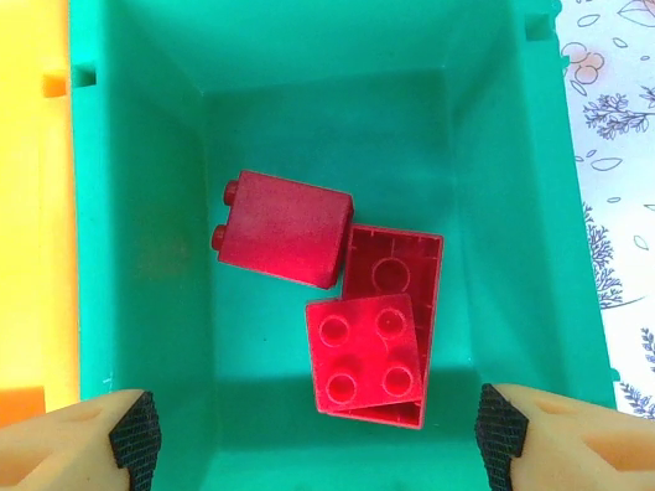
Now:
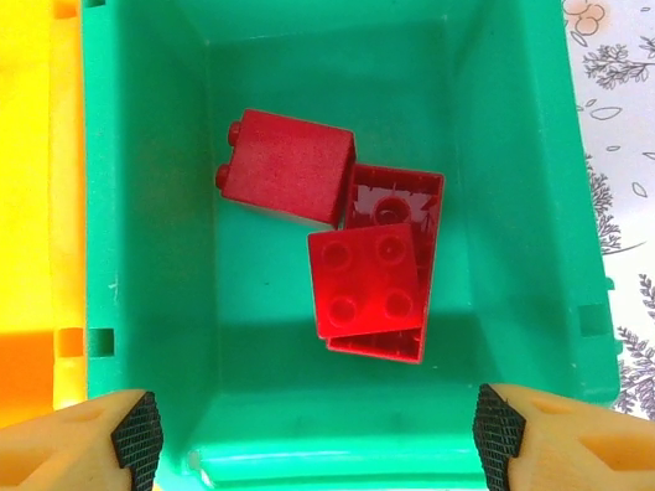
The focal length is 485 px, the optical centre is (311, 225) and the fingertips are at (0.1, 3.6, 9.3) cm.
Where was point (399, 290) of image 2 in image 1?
[398, 365]
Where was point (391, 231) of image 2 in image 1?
[390, 303]
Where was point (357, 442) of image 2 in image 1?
out of view
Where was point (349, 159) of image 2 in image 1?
[347, 223]
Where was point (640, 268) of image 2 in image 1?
[643, 322]
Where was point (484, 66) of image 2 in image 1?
[486, 128]
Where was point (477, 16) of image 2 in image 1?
[478, 78]
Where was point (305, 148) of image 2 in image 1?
[302, 211]
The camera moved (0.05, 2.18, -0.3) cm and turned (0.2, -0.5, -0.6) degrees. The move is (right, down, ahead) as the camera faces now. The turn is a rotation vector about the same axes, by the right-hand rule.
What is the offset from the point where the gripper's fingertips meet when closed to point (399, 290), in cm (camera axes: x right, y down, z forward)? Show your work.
In image 1: (398, 365)
Lens distortion: small
Corrected for the turn = (398, 365) rotated by (-0.2, 0.5, 0.6) degrees = (401, 368)
Parallax in y = 368 - 290 = 78 px
Pixels from centre = 368 - 225 = 143 px
Depth = (focal length × move down - pixels from centre × move ahead) / parallax = (485 × 2.18 - 143 × (-0.3)) / 78 = (1057.3 - (-42.9)) / 78 = 1100.2 / 78 = 14.1 cm
Right of the camera = (x - centre x) × depth / focal length = (399 - 311) × 14.1 / 485 = 2.6 cm
Down from the camera = (y - centre y) × depth / focal length = (290 - 225) × 14.1 / 485 = 1.9 cm
Offset = (right, down, depth) - fingertips = (2.6, 1.9, 14.1) - (0.1, 3.6, 9.3) = (2.5, -1.7, 4.8) cm
If I closed now, would that point be between the fingertips? no
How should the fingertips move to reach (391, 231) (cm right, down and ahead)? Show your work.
In image 1: (390, 303)
Lens distortion: small
Corrected for the turn = (390, 303) rotated by (-0.2, 0.5, 0.6) degrees = (394, 306)
Parallax in y = 306 - 231 = 75 px
Pixels from centre = 306 - 225 = 81 px
Depth = (focal length × move down - pixels from centre × move ahead) / parallax = (485 × 2.18 - 81 × (-0.3)) / 75 = (1057.3 - (-24.3)) / 75 = 1081.6 / 75 = 14.4 cm
Right of the camera = (x - centre x) × depth / focal length = (391 - 311) × 14.4 / 485 = 2.4 cm
Down from the camera = (y - centre y) × depth / focal length = (231 - 225) × 14.4 / 485 = 0.2 cm
Offset = (right, down, depth) - fingertips = (2.4, 0.2, 14.4) - (0.1, 3.6, 9.3) = (2.3, -3.4, 5.1) cm
If I closed now, would that point be between the fingertips? no
